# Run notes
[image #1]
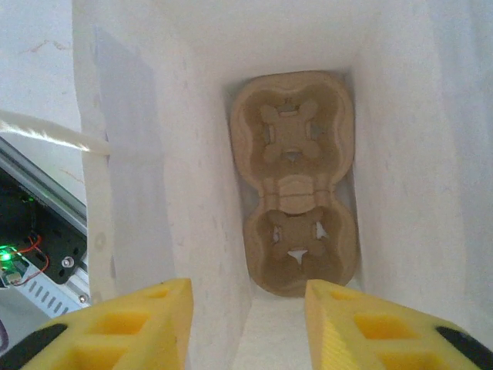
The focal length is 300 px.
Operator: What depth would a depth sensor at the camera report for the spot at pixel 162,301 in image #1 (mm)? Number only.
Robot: 75
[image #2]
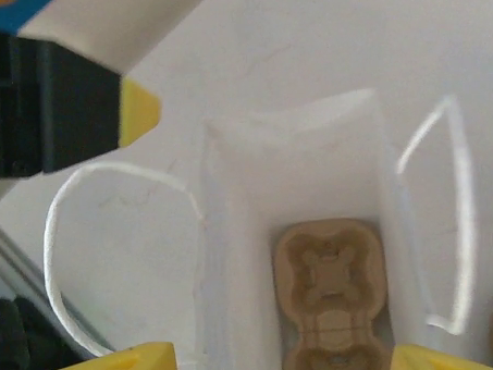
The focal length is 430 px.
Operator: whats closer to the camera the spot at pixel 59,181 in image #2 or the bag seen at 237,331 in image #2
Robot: bag seen at 237,331 in image #2
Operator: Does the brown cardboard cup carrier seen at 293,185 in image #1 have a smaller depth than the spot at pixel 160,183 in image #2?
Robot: yep
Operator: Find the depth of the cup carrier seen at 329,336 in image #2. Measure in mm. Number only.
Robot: 392
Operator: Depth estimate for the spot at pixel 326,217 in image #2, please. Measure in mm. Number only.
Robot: 415
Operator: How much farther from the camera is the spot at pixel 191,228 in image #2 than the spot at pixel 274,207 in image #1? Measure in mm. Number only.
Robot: 267
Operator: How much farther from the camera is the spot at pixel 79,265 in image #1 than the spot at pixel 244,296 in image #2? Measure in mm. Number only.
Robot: 56
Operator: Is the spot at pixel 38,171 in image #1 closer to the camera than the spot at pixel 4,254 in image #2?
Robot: yep
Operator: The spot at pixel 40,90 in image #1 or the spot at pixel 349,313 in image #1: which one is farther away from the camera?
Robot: spot at pixel 40,90 in image #1
